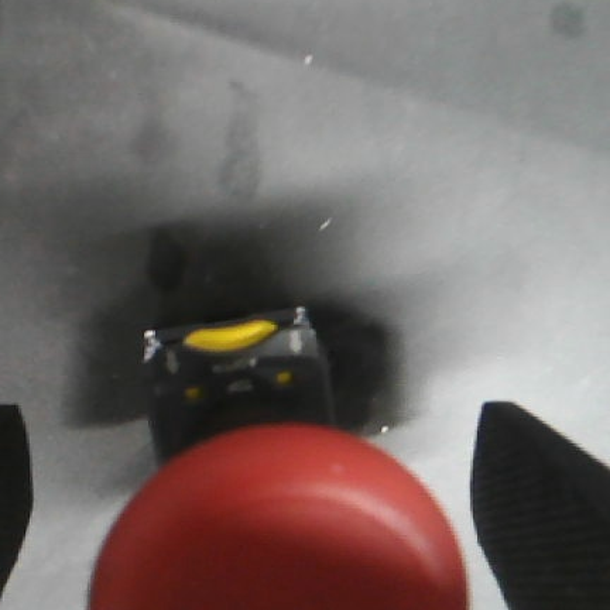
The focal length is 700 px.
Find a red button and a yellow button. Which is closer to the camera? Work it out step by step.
Red button: pixel (281, 534), depth ≈ 7.1 cm
Yellow button: pixel (216, 339), depth ≈ 11.7 cm
Compare the depths: 7.1 < 11.7
Closer: red button
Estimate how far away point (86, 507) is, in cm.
14.8
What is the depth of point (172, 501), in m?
0.072
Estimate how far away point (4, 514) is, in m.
0.109
